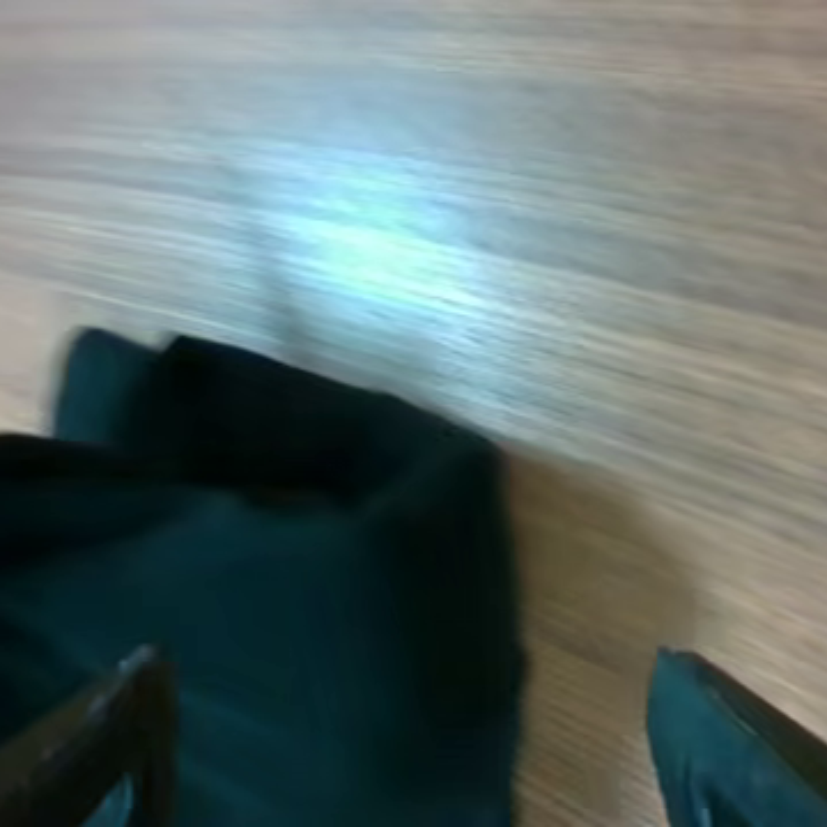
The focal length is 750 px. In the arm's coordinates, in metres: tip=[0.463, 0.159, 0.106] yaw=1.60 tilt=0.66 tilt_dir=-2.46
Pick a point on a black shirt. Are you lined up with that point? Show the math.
Black shirt: at (276, 600)
Going straight down, the gripper lands at: (614, 573)
Offset right in the image ≈ -0.088 m
Offset up in the image ≈ -0.009 m
Image right, in the arm's axes = (cos(yaw), sin(yaw)) = (cos(1.60), sin(1.60)) = (-0.029, 1.000)
Image up, in the arm's axes = (-sin(yaw), cos(yaw)) = (-1.000, -0.029)
Move = offset right * image right + offset up * image up = -0.088 * (-0.029, 1.000) + (-0.009) * (-1.000, -0.029) = (0.012, -0.088) m
New position = tip + move = (0.463, 0.159) + (0.012, -0.088) = (0.475, 0.071) m
Distance to move = sqrt(0.012^2 + (-0.088)^2) = 0.089 m
Lined up (within 0.02 m)? 0.089 >= 0.02, so no
